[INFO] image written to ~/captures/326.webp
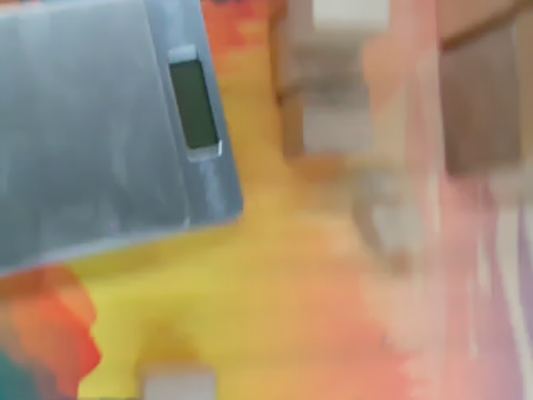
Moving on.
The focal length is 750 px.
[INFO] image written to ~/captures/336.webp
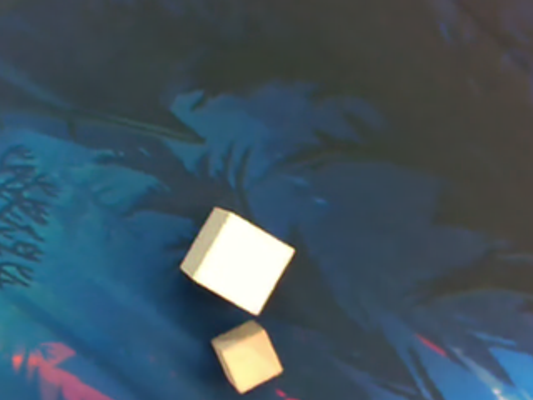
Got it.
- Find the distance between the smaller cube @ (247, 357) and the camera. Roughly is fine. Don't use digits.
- thirty centimetres
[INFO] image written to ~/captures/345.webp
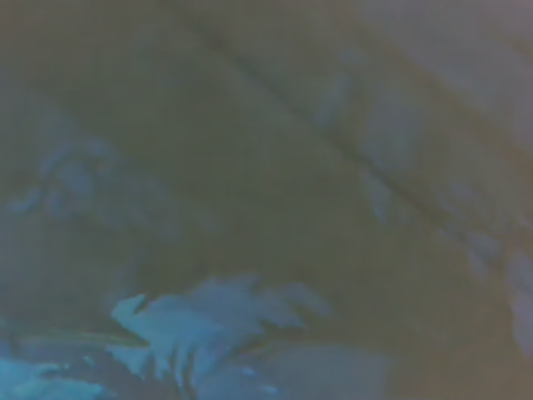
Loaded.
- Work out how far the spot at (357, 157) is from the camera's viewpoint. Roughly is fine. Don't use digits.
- thirty-four centimetres
